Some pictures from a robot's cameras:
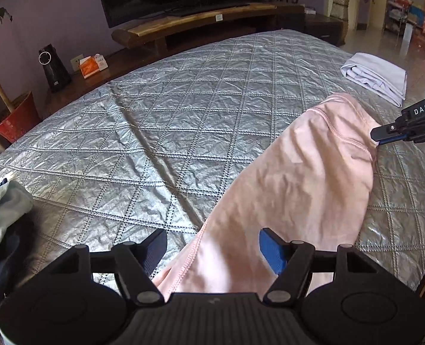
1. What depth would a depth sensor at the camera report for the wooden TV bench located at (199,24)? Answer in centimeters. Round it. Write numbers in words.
Ninety-one centimetres
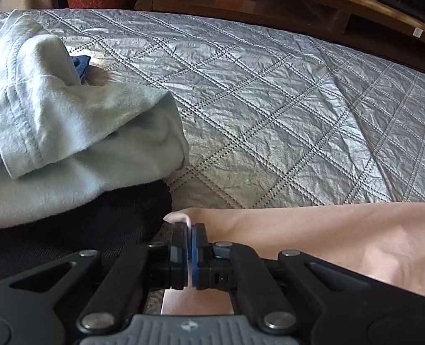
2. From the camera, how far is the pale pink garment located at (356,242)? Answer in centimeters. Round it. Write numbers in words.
Nineteen centimetres
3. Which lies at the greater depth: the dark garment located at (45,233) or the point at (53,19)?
The point at (53,19)
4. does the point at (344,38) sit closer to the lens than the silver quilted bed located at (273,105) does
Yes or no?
No
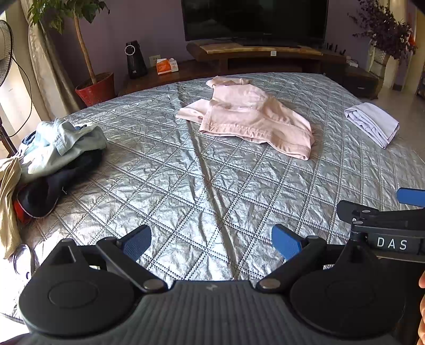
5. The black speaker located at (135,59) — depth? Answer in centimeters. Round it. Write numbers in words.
One hundred one centimetres
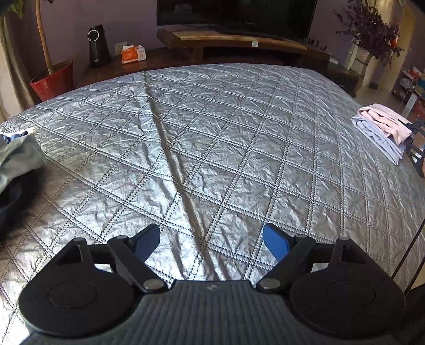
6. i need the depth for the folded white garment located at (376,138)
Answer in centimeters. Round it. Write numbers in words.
Thirty-four centimetres
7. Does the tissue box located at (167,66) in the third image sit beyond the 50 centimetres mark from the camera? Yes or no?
Yes
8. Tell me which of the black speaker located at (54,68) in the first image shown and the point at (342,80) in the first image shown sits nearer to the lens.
The point at (342,80) in the first image shown
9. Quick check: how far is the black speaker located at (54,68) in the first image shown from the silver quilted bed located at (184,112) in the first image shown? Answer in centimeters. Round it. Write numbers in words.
Ninety-seven centimetres
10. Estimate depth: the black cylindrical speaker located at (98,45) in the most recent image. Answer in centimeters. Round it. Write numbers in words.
Seventy-five centimetres
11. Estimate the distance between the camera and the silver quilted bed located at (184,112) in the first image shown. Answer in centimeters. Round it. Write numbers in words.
Thirty-five centimetres
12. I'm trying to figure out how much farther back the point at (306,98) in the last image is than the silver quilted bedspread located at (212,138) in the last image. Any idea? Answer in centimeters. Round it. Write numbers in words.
Thirteen centimetres
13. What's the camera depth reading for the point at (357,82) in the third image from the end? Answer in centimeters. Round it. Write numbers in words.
Thirty-eight centimetres
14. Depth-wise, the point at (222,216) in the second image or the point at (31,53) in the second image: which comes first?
The point at (31,53) in the second image
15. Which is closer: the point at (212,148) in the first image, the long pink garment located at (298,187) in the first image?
The long pink garment located at (298,187) in the first image
